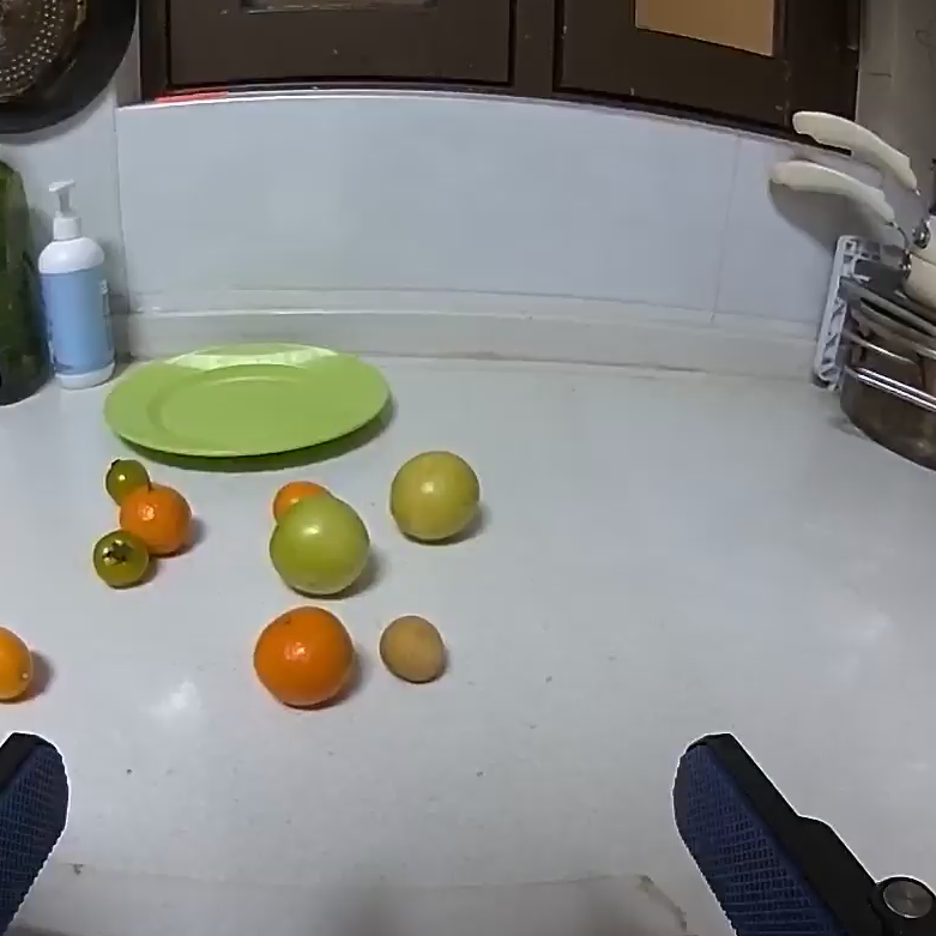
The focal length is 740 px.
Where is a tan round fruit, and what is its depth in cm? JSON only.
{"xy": [410, 642], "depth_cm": 31.9}
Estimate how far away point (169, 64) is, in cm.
61.6
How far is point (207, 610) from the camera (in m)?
0.367
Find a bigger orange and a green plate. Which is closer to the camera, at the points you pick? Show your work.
Bigger orange: at (303, 653), depth ≈ 29.7 cm
Green plate: at (237, 399), depth ≈ 59.1 cm
Depths: 29.7 < 59.1
Closer to the camera: bigger orange
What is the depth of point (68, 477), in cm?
48.6
